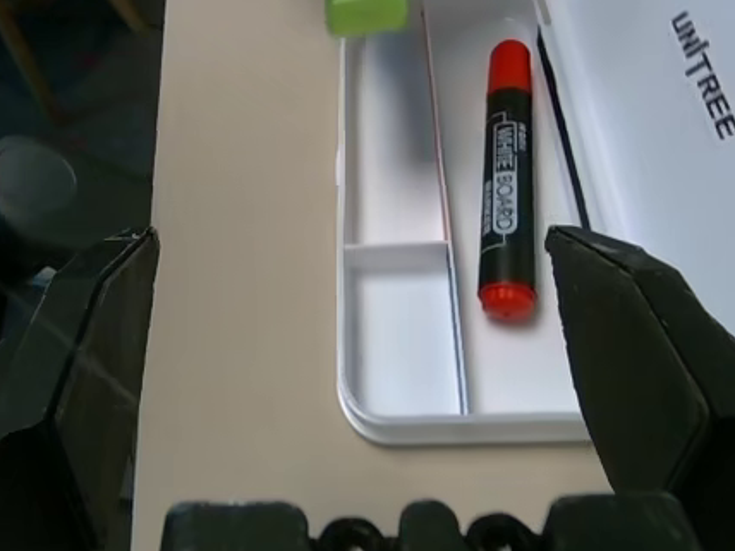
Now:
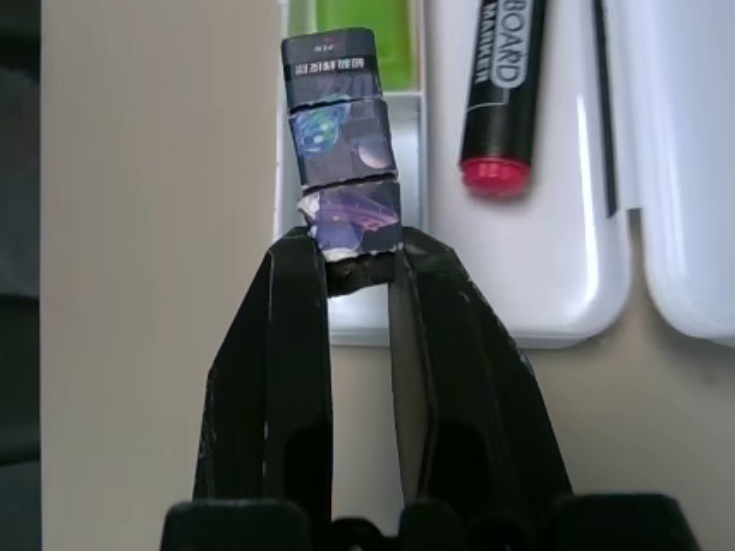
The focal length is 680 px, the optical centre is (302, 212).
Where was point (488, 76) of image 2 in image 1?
[491, 227]
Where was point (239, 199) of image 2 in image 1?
[302, 335]
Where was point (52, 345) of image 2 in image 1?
[140, 459]
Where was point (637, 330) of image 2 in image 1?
hidden
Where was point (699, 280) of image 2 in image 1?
hidden
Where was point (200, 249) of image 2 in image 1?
[269, 375]
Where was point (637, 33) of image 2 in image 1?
[604, 196]
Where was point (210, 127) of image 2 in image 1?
[278, 282]
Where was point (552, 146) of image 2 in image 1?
[551, 282]
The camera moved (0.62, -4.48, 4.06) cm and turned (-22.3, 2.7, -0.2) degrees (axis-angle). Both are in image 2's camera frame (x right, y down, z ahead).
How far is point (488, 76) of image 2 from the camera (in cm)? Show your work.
Match in image 1: (491, 227)
Lens distortion: small
Corrected for the turn = (491, 227) rotated by (22.3, -2.7, 0.2) degrees = (469, -47)
Parallax in y = -47 - 76 = -123 px
Pixels from centre = -47 - 212 = -259 px
Depth = (focal length * move down - pixels from centre * move ahead) / parallax = (680 * (-4.48) - (-259) * 4.06) / (-123) = (-3046.4 - (-1051.54)) / (-123) = -1994.86 / (-123) = 16.2 cm
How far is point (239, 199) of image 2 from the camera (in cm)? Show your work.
Match in image 1: (302, 335)
Lens distortion: small
Corrected for the turn = (302, 335) rotated by (22.3, -2.7, 0.2) degrees = (269, 67)
Parallax in y = 67 - 199 = -132 px
Pixels from centre = 67 - 212 = -145 px
Depth = (focal length * move down - pixels from centre * move ahead) / parallax = (680 * (-4.48) - (-145) * 4.06) / (-132) = (-3046.4 - (-588.7)) / (-132) = -2457.7 / (-132) = 18.6 cm
